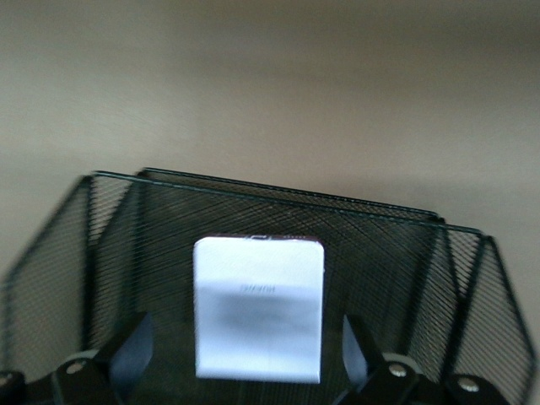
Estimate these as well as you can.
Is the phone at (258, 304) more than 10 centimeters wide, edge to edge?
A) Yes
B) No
B
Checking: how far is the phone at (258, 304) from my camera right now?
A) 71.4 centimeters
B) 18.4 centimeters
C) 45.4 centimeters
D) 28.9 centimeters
B
